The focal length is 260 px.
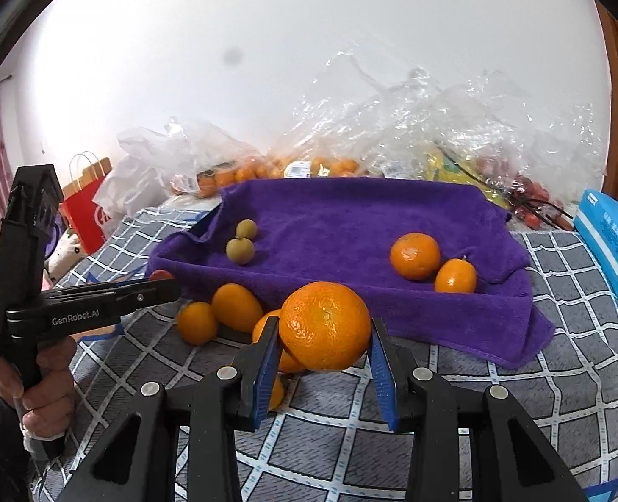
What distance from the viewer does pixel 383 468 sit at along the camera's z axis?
0.094m

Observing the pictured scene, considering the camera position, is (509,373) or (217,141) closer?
(509,373)

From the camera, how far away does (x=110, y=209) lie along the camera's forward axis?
543 millimetres

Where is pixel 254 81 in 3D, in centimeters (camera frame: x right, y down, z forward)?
(-11.6, -34.3, 44.1)

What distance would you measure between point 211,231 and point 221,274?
0.307ft

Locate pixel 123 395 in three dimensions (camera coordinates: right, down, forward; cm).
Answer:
(-14.2, 10.6, 13.6)

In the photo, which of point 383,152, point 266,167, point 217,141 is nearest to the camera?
point 383,152

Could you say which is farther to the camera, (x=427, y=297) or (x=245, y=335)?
(x=245, y=335)

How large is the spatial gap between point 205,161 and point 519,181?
47.3cm

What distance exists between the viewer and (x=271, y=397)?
0.130 m

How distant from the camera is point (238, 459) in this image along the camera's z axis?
10.6cm

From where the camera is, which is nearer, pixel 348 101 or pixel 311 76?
pixel 348 101

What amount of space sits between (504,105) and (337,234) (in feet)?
0.883

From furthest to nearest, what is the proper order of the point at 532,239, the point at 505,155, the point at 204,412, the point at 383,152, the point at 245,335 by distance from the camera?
1. the point at 383,152
2. the point at 505,155
3. the point at 532,239
4. the point at 245,335
5. the point at 204,412

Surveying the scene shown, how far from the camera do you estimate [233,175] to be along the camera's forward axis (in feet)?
1.552

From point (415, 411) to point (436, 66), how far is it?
0.480 metres

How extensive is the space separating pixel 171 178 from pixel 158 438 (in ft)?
1.737

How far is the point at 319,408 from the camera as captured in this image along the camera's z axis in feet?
0.435

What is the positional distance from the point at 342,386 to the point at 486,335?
0.324 ft

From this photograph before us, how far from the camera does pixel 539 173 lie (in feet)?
0.846

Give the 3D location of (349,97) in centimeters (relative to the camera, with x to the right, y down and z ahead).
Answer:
(6.2, -24.9, 36.5)

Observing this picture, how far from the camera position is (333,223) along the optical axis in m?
0.303

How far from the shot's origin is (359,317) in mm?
104
